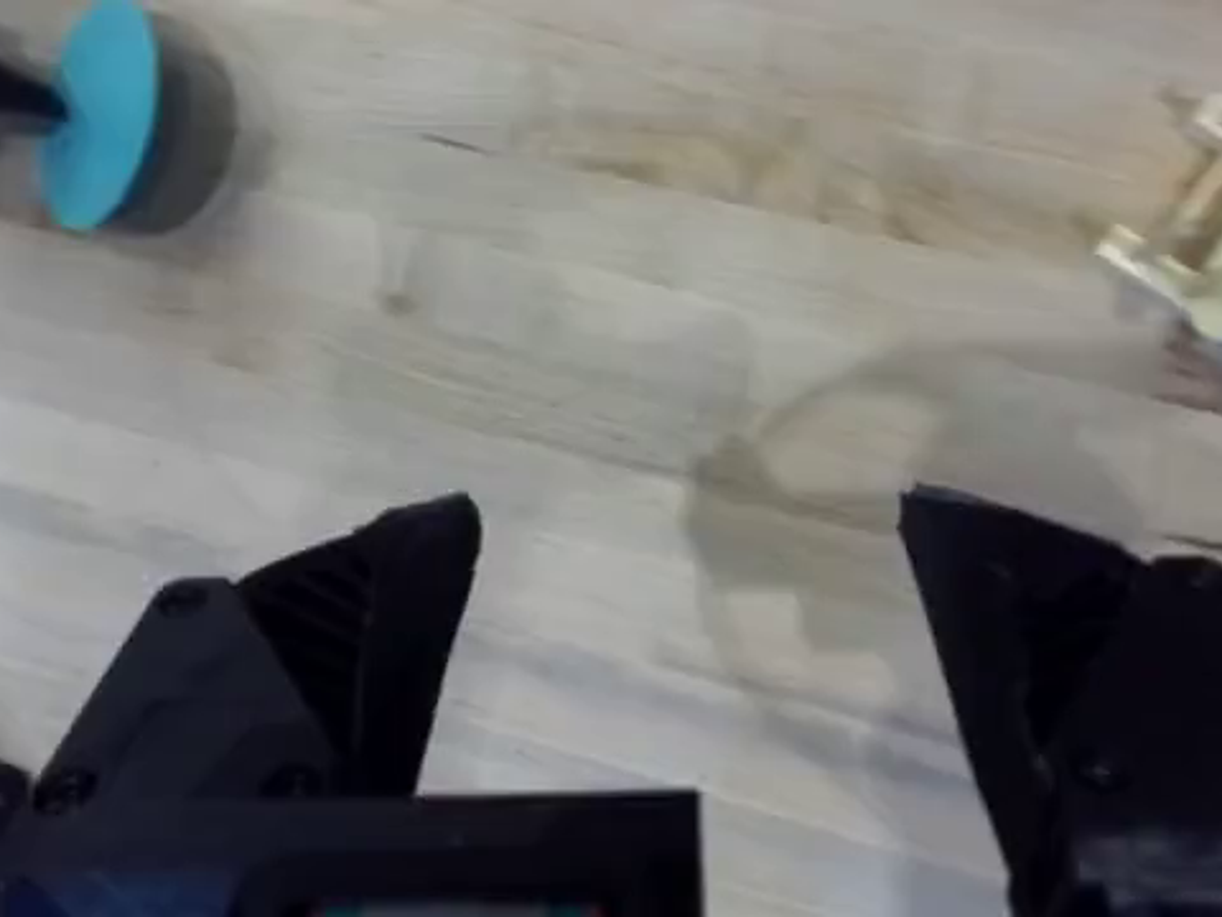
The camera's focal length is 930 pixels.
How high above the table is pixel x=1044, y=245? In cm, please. 0.0
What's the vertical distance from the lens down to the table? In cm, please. 44.9
